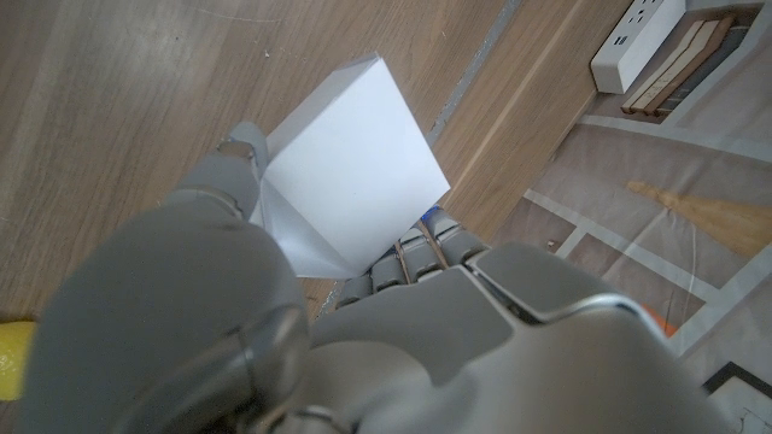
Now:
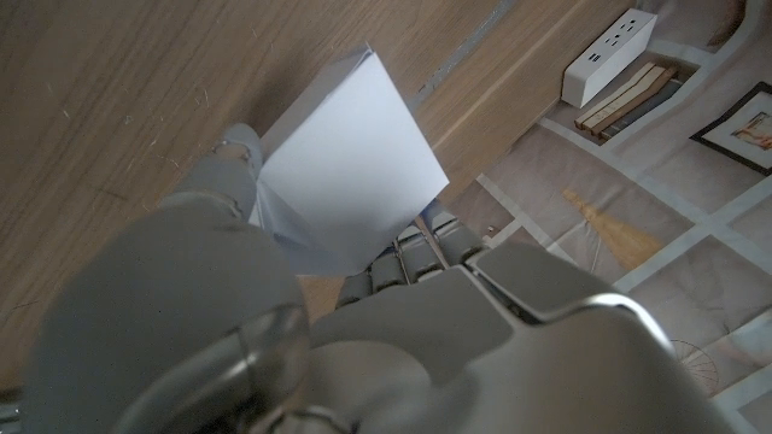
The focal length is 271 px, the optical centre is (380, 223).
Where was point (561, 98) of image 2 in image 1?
[598, 90]
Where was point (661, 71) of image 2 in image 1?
[715, 24]
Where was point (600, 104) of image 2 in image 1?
[647, 81]
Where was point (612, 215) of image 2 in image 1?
[701, 195]
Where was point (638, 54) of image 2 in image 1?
[679, 19]
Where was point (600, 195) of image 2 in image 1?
[676, 177]
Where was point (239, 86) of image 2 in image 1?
hidden
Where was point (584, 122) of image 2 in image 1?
[633, 105]
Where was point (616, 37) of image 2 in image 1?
[641, 13]
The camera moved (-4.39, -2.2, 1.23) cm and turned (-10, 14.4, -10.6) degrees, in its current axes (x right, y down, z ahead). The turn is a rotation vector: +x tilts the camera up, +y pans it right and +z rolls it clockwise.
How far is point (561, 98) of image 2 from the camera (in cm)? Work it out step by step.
In image 1: (598, 90)
Lens distortion: small, but non-square pixels can throw off triangulation
Depth by eye ≈ 53.3 cm
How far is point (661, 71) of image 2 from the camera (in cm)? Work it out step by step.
In image 1: (715, 24)
Lens distortion: small, but non-square pixels can throw off triangulation
Depth by eye ≈ 46.4 cm
